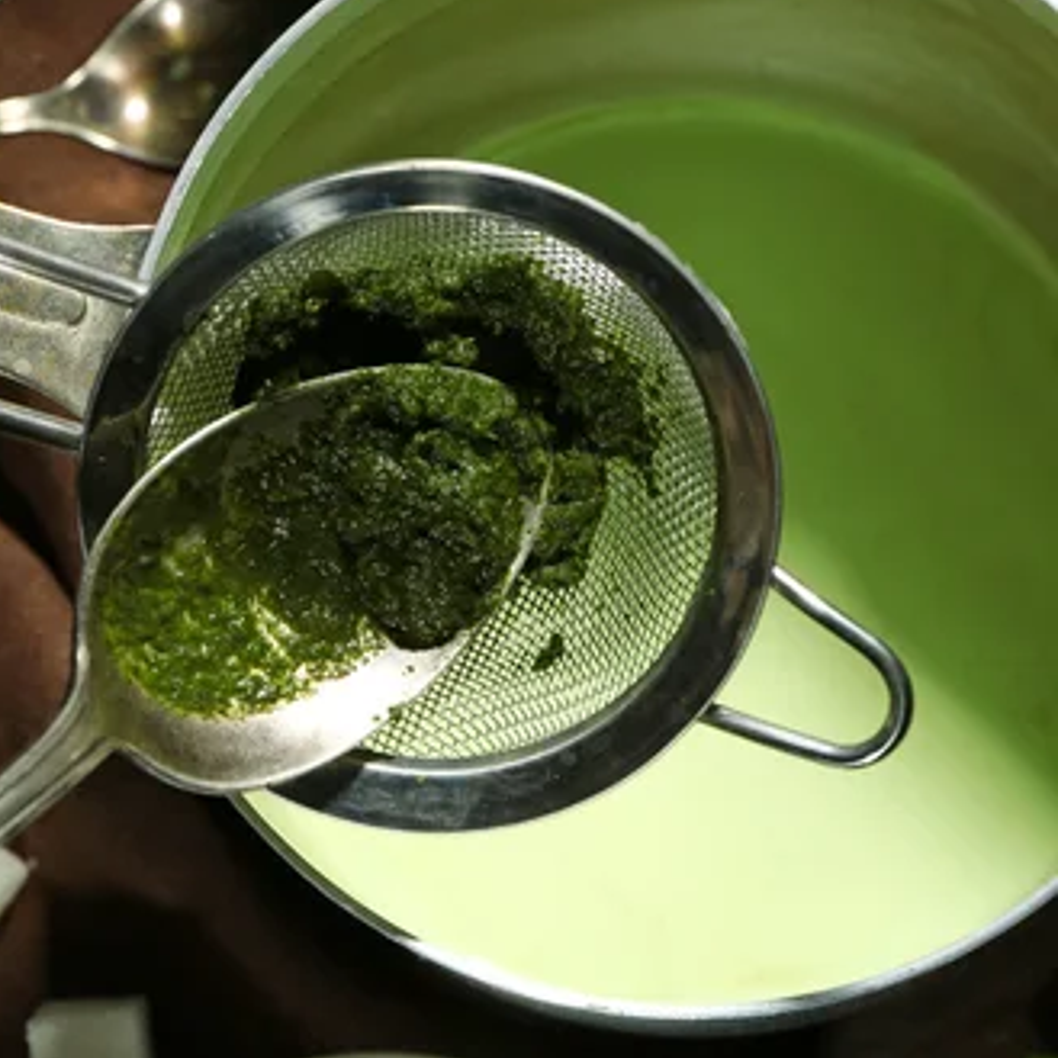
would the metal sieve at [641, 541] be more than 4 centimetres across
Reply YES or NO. YES
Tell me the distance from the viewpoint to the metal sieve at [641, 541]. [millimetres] Close to 419 millimetres.
